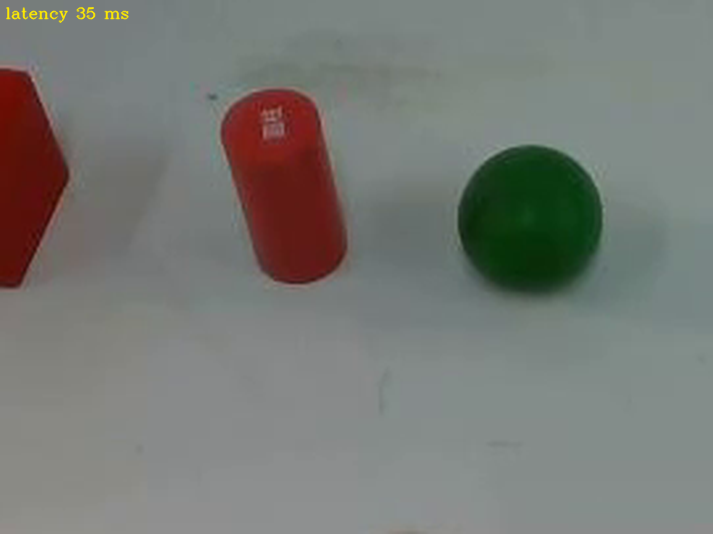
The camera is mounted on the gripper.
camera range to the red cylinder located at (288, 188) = 46 centimetres
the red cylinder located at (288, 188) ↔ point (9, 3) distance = 18 centimetres
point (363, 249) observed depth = 50 centimetres
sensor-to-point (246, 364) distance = 48 centimetres
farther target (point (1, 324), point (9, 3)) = Point (9, 3)
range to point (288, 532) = 44 centimetres
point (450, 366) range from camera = 47 centimetres
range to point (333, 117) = 54 centimetres
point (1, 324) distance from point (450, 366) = 14 centimetres
